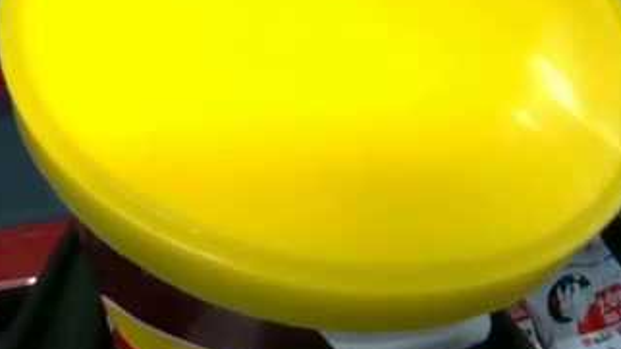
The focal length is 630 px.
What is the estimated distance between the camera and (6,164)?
17.11 inches

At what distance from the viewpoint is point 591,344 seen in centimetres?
75.9

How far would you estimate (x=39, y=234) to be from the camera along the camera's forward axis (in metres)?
0.378

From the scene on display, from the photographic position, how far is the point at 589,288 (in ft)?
2.621

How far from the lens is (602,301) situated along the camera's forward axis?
2.588 ft
